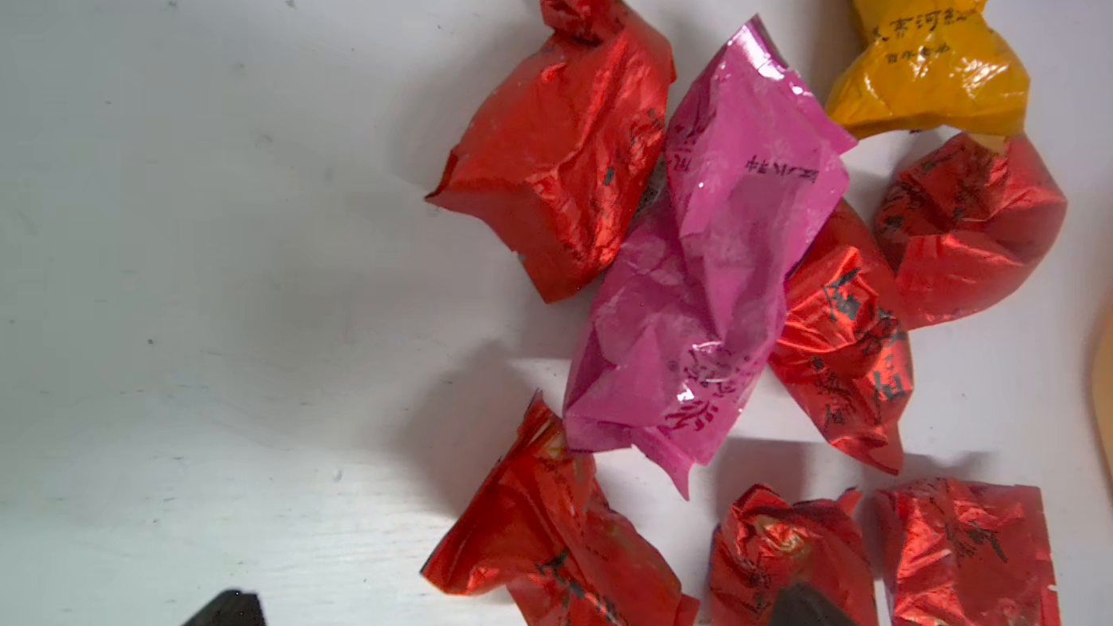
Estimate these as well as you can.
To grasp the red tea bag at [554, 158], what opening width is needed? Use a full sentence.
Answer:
To fit around the red tea bag at [554, 158], the fingers should spread 53 mm.
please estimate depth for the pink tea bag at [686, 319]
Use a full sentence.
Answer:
In this image, the depth of the pink tea bag at [686, 319] is roughly 145 mm.
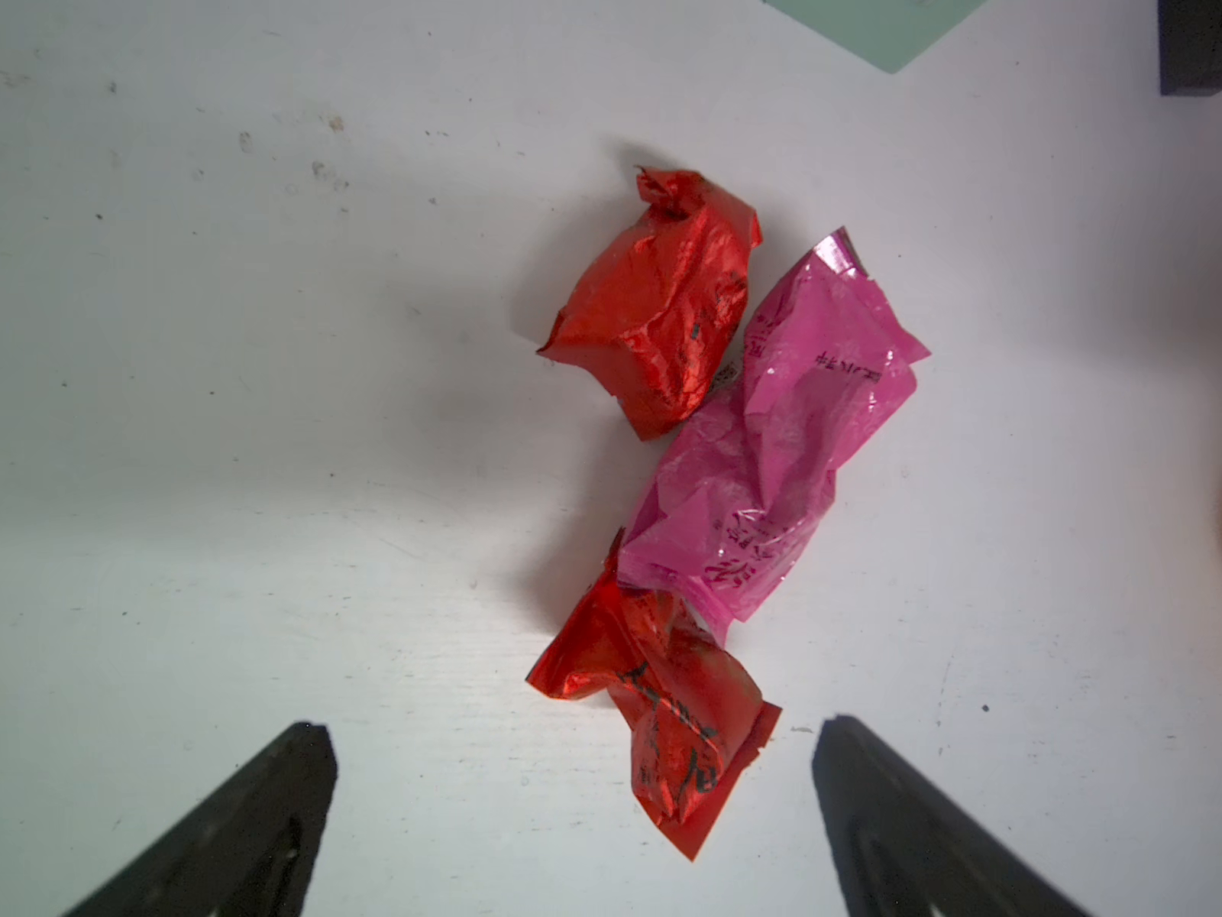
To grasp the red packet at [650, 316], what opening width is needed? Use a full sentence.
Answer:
To fit around the red packet at [650, 316], the fingers should spread 53 mm.
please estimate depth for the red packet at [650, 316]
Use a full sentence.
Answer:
In this image, the depth of the red packet at [650, 316] is roughly 154 mm.
